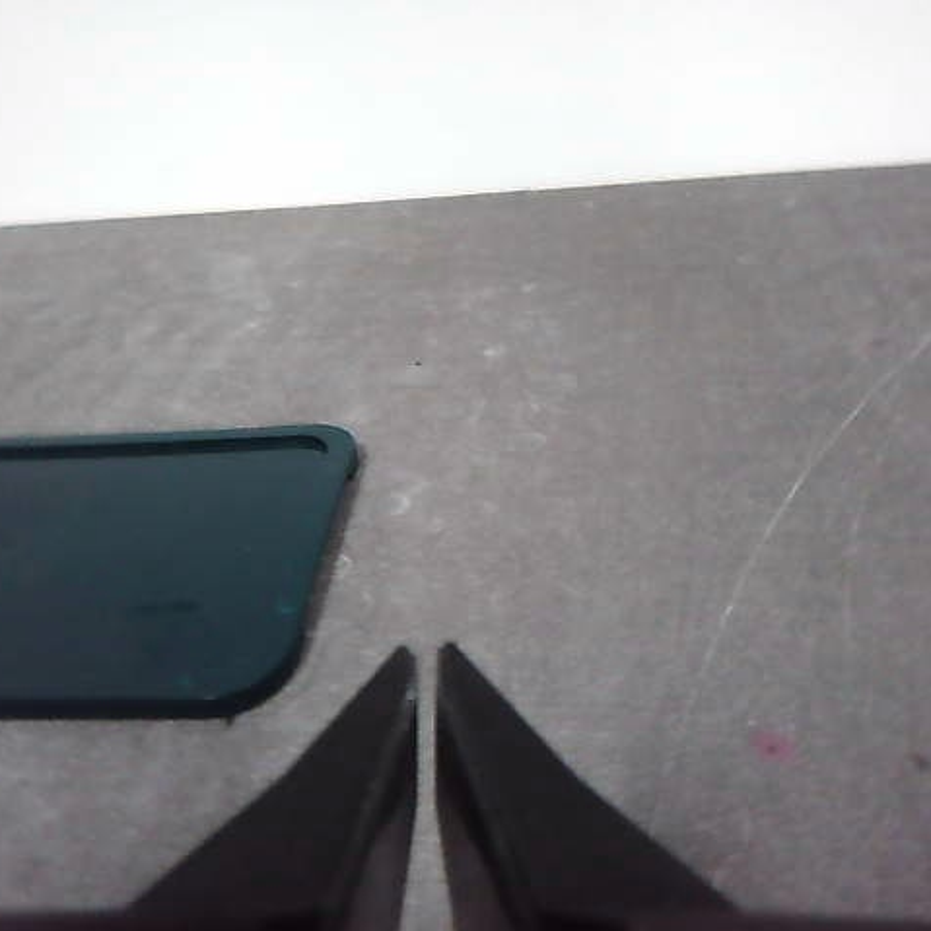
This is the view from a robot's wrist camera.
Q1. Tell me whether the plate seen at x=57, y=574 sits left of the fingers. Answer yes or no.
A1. Yes

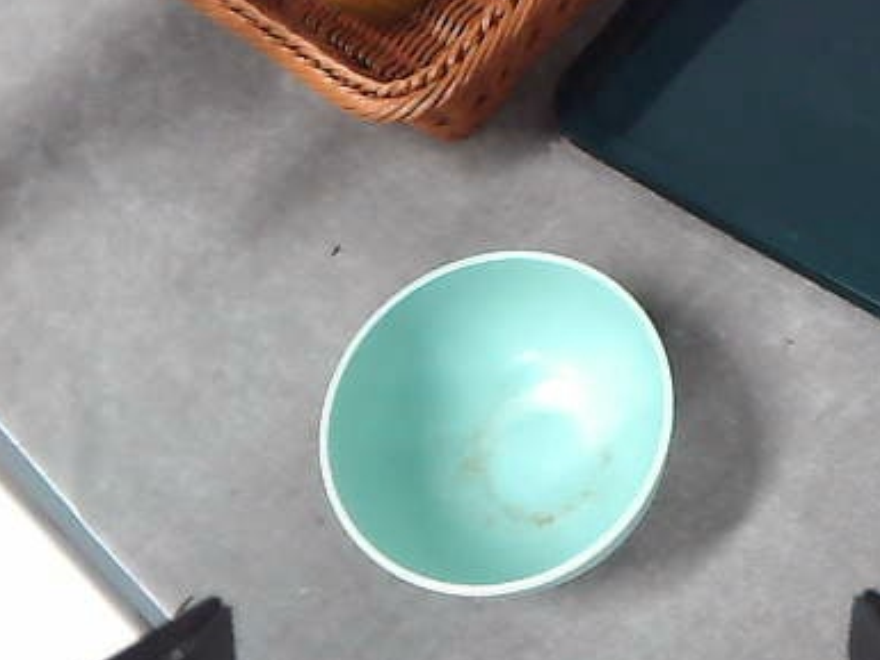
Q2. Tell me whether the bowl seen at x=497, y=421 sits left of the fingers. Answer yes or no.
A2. Yes

